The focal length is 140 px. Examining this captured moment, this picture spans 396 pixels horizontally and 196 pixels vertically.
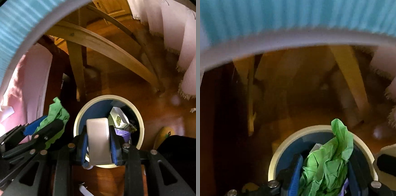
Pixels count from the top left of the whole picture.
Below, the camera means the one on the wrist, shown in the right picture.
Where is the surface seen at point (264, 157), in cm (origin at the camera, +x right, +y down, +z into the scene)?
(-13.6, 21.8, 49.0)

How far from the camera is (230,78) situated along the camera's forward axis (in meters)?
0.68

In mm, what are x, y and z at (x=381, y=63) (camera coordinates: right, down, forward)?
(402, -188, 595)

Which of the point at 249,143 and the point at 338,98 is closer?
the point at 249,143

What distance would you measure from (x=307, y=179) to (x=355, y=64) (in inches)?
8.53

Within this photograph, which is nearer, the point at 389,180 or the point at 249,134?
the point at 389,180

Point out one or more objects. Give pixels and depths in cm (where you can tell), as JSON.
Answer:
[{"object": "crumpled green paper", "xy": [325, 173], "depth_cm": 9.5}, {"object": "blue ribbed cloth", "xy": [322, 0]}]

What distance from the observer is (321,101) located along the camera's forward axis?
62.9 centimetres

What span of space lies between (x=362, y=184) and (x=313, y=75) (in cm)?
67.6

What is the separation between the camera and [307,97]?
643mm

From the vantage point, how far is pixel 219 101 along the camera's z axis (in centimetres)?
62.1

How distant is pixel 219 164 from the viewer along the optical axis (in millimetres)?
465

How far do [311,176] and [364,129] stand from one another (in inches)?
20.97

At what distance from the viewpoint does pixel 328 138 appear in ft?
1.12

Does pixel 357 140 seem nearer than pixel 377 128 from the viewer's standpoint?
Yes

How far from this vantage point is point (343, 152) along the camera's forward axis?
102mm

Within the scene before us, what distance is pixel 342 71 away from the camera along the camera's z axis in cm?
25.0

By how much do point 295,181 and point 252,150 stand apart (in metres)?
0.48
